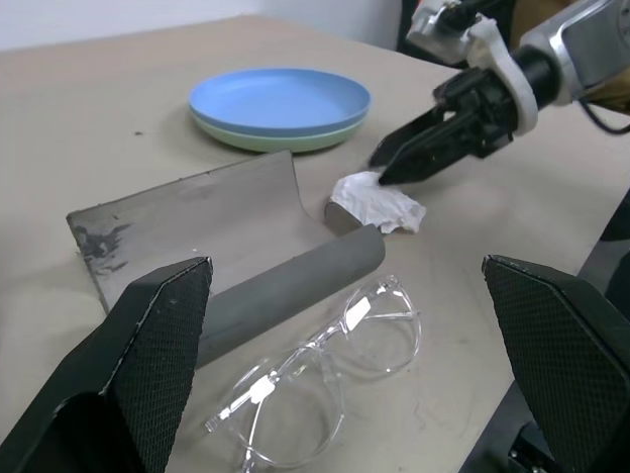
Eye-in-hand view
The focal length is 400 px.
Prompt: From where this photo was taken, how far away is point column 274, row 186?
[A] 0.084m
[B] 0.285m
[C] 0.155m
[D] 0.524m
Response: [B] 0.285m

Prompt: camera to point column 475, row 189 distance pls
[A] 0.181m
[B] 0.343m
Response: [B] 0.343m

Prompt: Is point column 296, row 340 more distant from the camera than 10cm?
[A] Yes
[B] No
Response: [A] Yes

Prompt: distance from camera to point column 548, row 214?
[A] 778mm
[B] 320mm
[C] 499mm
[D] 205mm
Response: [B] 320mm

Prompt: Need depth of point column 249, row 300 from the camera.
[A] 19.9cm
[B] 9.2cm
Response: [A] 19.9cm

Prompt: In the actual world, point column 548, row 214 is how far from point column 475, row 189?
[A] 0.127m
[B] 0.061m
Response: [B] 0.061m

